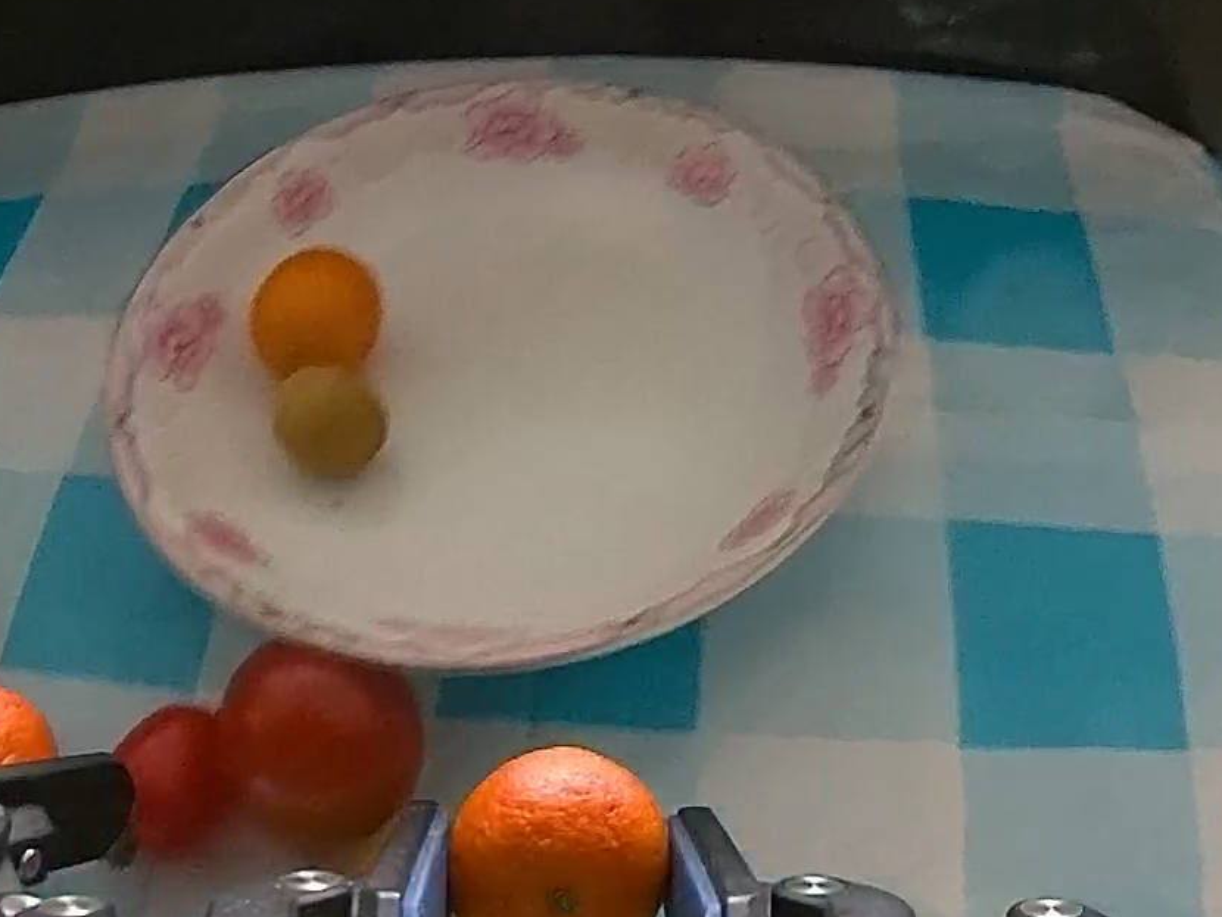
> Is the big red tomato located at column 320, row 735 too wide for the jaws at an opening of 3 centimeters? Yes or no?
Yes
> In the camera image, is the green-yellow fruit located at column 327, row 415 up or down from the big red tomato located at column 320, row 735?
up
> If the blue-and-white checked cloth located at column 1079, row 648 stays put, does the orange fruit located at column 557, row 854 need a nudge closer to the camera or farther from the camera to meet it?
farther
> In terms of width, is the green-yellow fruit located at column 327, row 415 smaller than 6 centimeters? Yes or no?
Yes
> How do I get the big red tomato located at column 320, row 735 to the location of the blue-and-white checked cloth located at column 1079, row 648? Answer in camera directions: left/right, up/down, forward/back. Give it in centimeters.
16.4 right; 1.3 up; 3.0 forward
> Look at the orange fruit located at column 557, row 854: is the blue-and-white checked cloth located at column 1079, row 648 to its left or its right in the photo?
right
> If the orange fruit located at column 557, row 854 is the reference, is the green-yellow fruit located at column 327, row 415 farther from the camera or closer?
farther
